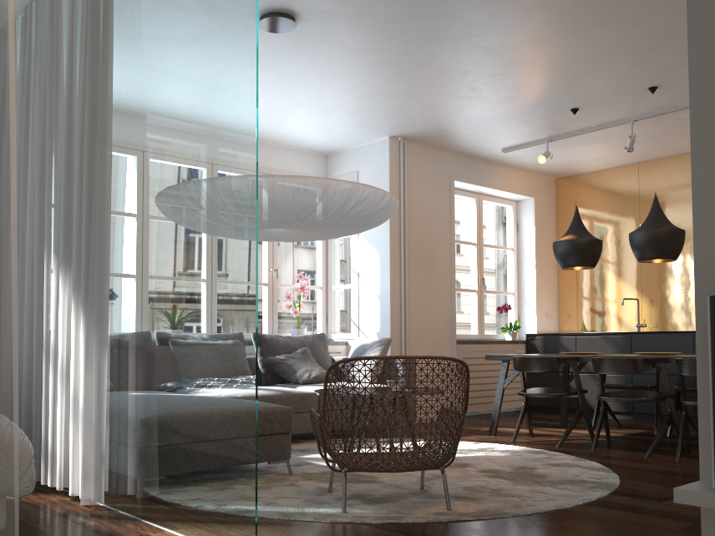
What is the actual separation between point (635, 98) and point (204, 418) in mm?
4863

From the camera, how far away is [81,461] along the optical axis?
341cm

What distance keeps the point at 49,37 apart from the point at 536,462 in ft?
12.5

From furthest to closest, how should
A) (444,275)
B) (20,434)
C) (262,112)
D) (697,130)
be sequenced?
(444,275), (262,112), (20,434), (697,130)

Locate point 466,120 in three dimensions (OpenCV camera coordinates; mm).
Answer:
(984, -1328, 6766)

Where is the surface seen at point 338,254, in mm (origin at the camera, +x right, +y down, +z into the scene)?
(-862, -620, 33889)

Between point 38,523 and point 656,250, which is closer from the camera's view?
point 38,523

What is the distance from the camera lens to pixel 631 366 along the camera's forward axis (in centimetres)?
502

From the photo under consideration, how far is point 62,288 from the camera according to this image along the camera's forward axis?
12.1 feet

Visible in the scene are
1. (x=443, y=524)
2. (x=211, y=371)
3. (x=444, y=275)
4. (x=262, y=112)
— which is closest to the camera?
(x=211, y=371)

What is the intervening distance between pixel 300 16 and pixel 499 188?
4.22m

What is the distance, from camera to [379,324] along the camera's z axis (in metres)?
7.16

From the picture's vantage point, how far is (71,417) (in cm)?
350

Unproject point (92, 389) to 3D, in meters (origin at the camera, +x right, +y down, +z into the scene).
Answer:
(-1.20, 0.55, 3.30)

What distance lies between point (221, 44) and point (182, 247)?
2.68 ft

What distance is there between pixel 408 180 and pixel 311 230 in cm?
313

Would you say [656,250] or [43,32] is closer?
[43,32]

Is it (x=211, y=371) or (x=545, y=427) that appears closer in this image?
(x=211, y=371)

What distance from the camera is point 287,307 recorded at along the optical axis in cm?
732

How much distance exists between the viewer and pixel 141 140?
11.1 ft

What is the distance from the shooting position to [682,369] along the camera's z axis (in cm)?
476

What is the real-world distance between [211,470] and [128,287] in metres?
1.06

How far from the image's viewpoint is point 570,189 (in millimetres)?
8970
